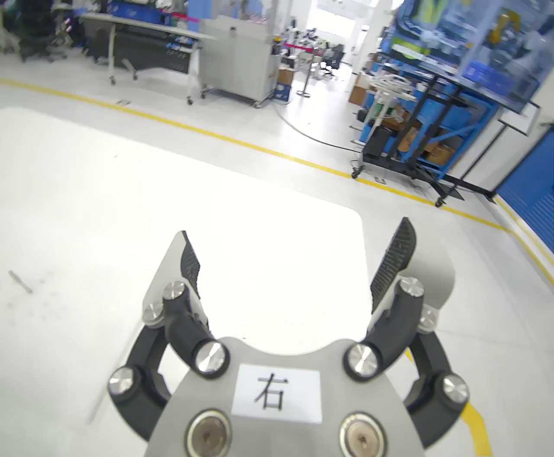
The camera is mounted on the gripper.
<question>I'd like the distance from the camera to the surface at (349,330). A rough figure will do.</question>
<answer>0.3 m.</answer>
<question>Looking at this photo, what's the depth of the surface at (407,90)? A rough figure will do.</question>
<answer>2.2 m.</answer>
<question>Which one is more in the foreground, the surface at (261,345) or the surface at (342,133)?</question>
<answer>The surface at (261,345).</answer>
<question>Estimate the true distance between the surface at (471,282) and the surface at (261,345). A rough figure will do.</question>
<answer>1.8 m.</answer>
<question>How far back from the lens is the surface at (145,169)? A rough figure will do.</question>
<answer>0.4 m.</answer>
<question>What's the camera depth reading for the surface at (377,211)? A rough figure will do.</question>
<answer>1.7 m.</answer>
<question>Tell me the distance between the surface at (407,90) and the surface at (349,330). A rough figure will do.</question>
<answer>2.7 m.</answer>
